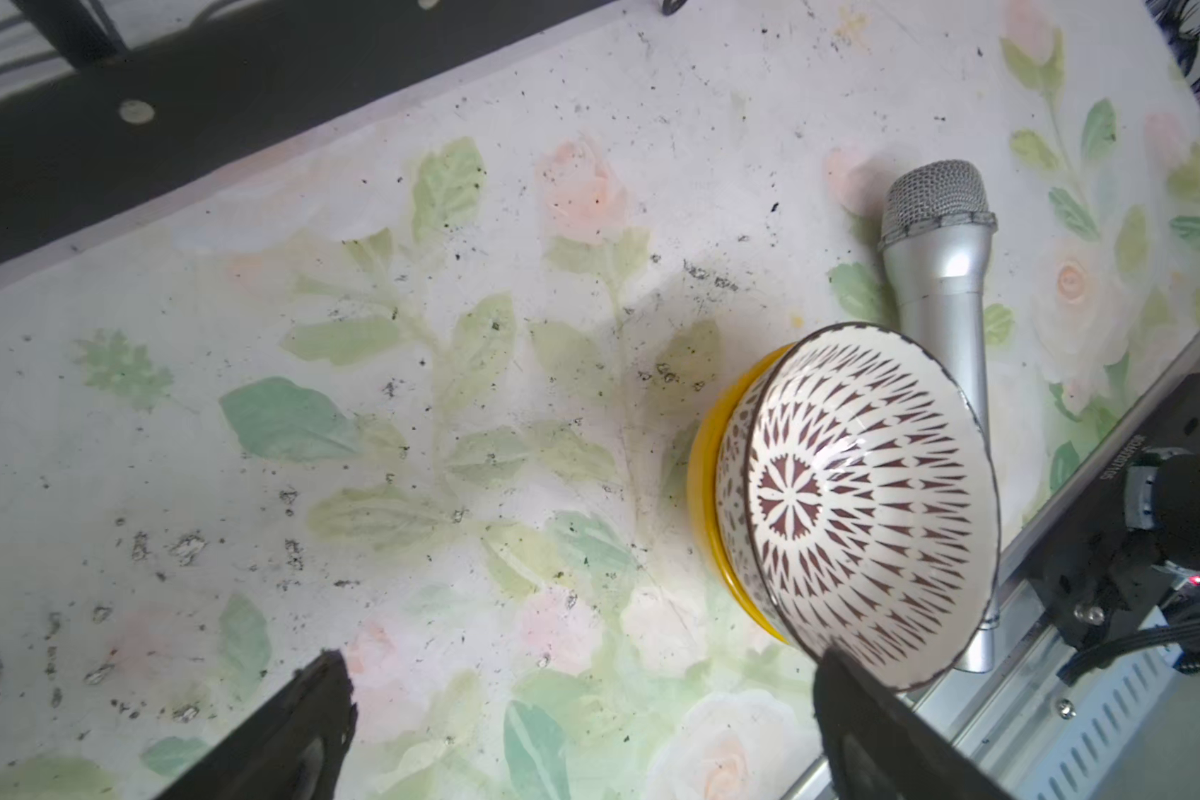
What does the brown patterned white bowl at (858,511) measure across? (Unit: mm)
117
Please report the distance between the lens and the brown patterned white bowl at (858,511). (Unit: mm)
207
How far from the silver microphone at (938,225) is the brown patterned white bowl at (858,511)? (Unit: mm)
135
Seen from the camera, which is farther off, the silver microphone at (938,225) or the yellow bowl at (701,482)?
silver microphone
